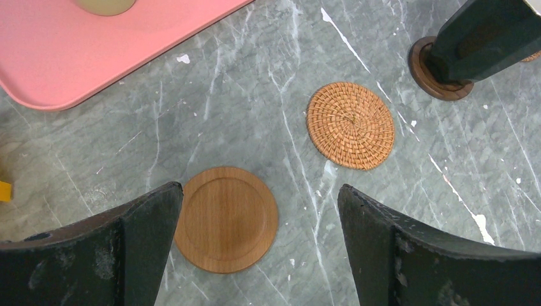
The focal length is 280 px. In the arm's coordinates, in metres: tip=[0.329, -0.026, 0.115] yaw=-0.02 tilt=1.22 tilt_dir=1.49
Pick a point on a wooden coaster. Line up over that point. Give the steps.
Wooden coaster: at (228, 220)
Spot straight below the gripper: (243, 210)
Error right in the image ≈ -0.014 m
Error up in the image ≈ -0.009 m
Image right, in the arm's axes = (cos(yaw), sin(yaw)) = (cos(-0.02), sin(-0.02)) = (1.000, -0.020)
Image up, in the arm's axes = (-sin(yaw), cos(yaw)) = (0.020, 1.000)
Move = error right × image right + error up × image up = -0.014 × (1.000, -0.020) + (-0.009) × (0.020, 1.000) = (-0.014, -0.009) m
New position = tip + move = (0.329, -0.026) + (-0.014, -0.009) = (0.315, -0.035) m
Length of the move = √((-0.014)² + (-0.009)²) = 0.017 m
Lined up before the move (within 0.02 m)? 0.017 < 0.02, so yes
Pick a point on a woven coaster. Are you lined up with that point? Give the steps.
Woven coaster: at (350, 119)
Spot straight below the gripper: (243, 210)
Error right in the image ≈ 0.107 m
Error up in the image ≈ 0.097 m
Image right, in the arm's axes = (cos(yaw), sin(yaw)) = (cos(-0.02), sin(-0.02)) = (1.000, -0.020)
Image up, in the arm's axes = (-sin(yaw), cos(yaw)) = (0.020, 1.000)
Move = error right × image right + error up × image up = 0.107 × (1.000, -0.020) + 0.097 × (0.020, 1.000) = (0.109, 0.095) m
New position = tip + move = (0.329, -0.026) + (0.109, 0.095) = (0.438, 0.069) m
Length of the move = √(0.109² + 0.095²) = 0.145 m
Lined up (within 0.02 m)? 0.145 ≥ 0.02, so no
